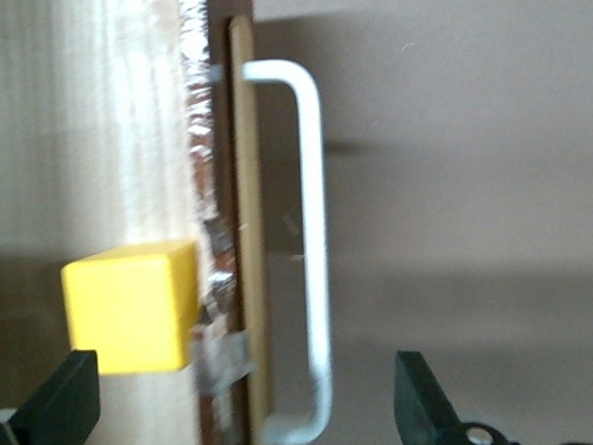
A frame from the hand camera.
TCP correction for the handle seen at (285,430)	Right 13 millimetres, then down 47 millimetres.
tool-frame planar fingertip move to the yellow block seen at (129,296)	Left 50 millimetres, then up 9 millimetres.
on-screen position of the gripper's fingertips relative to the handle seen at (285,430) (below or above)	Above.
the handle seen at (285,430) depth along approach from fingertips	37 millimetres.
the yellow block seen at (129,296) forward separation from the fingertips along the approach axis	39 millimetres.
